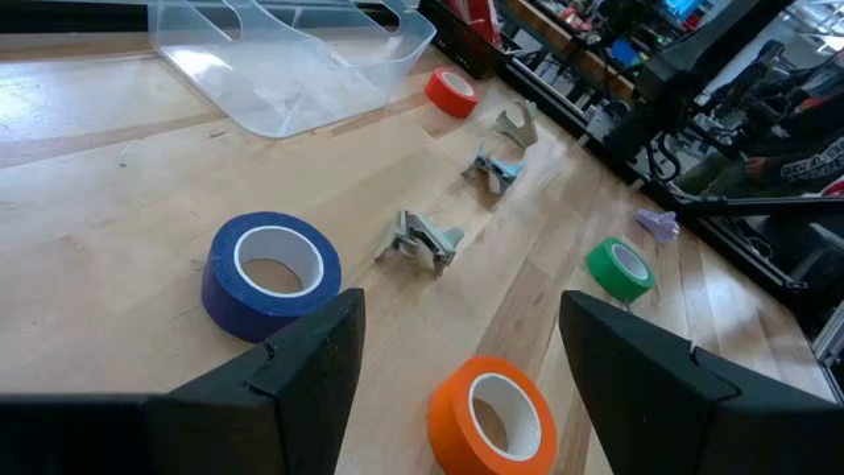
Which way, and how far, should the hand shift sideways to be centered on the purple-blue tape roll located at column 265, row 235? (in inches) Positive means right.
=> -3.6
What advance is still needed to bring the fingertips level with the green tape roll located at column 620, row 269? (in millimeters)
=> 263
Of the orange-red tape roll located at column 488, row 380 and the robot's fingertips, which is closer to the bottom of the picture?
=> the orange-red tape roll located at column 488, row 380
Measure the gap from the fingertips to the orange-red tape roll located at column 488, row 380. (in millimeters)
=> 133
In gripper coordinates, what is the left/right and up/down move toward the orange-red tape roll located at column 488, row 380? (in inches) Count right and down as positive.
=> [+0.9, +3.6]
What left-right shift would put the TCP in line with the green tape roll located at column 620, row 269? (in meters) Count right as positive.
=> +0.169
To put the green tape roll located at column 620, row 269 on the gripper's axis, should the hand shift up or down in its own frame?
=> down
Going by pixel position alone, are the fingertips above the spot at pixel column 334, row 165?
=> no
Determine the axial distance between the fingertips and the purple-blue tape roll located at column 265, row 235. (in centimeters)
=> 10.7
